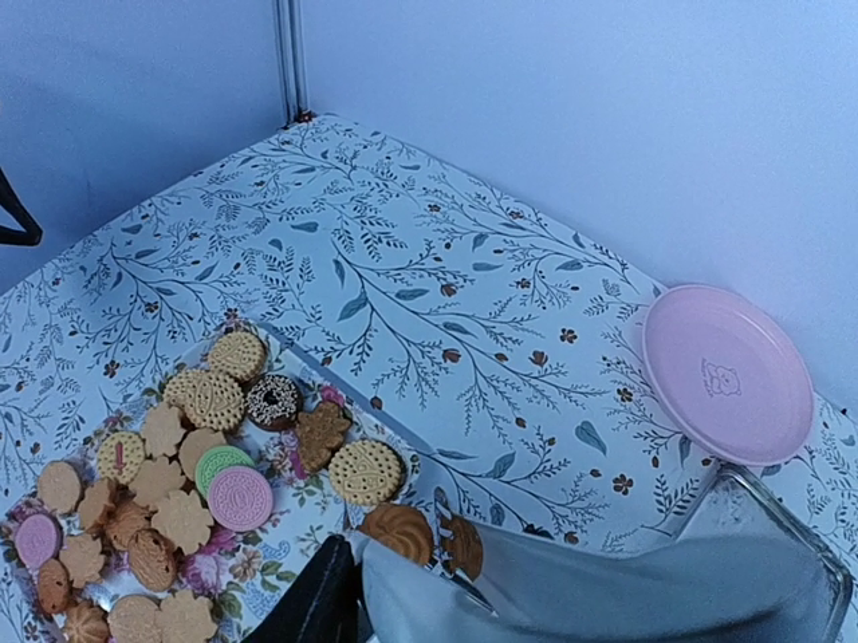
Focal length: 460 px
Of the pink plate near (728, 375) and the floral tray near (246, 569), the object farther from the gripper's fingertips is the pink plate.
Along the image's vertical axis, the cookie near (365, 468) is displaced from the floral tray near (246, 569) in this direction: up.
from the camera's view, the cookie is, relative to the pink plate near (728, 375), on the left.
